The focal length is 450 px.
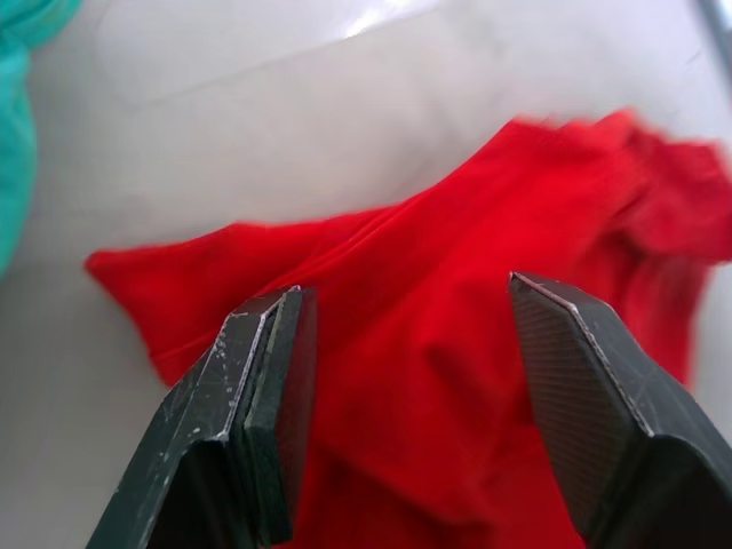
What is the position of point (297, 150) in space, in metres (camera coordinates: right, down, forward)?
(-0.019, -0.035, 0.128)

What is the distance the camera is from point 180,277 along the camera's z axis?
0.310 ft

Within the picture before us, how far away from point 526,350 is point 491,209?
6.2cm

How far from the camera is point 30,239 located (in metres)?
0.089

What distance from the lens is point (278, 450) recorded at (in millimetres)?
59

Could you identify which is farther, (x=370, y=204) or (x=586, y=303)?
(x=370, y=204)

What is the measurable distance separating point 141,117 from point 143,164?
1.2 centimetres

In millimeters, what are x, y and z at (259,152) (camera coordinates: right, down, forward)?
(-29, -32, 121)

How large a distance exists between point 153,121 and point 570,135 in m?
0.139

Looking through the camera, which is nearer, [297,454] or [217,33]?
[297,454]

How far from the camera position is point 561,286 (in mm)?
85

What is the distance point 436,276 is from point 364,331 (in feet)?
0.083

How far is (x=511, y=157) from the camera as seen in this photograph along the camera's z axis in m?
0.155

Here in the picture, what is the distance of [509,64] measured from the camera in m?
0.207

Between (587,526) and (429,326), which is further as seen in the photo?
(429,326)

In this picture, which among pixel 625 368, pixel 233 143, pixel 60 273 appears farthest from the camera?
pixel 233 143

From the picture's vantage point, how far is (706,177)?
200mm

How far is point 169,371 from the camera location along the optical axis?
0.090 meters

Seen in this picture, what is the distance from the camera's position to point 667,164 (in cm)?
19.7

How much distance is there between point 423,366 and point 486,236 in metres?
0.048

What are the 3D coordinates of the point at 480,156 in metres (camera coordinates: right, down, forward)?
(0.040, -0.041, 0.158)

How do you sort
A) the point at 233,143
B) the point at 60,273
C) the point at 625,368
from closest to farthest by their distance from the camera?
the point at 625,368 < the point at 60,273 < the point at 233,143

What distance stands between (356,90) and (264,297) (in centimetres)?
9.0
